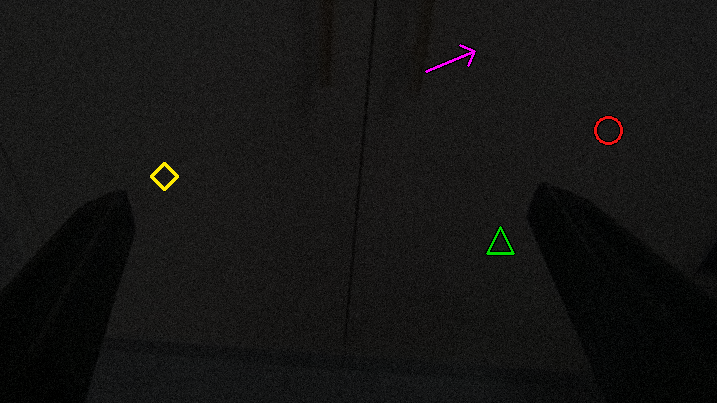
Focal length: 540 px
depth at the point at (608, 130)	53.0 centimetres
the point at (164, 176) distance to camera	56.5 centimetres
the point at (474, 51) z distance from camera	47.9 centimetres
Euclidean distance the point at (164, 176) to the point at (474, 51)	33.3 centimetres
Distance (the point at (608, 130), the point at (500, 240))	16.1 centimetres
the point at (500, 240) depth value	62.4 centimetres
